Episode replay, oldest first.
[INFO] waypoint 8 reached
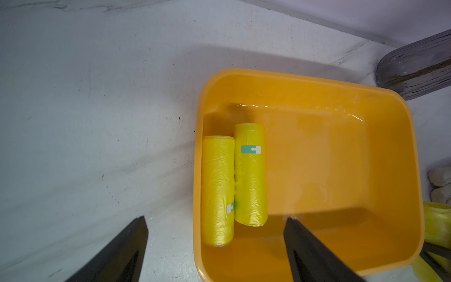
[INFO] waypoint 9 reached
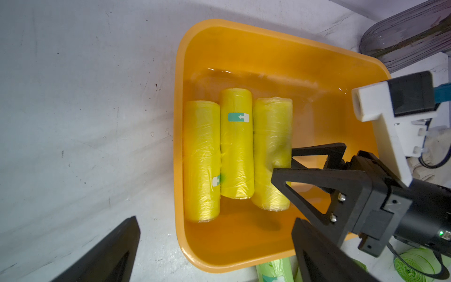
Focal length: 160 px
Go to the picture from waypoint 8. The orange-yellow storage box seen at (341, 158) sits thirty centimetres from the gripper's fingertips.
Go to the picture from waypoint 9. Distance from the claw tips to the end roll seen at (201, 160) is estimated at nine centimetres.
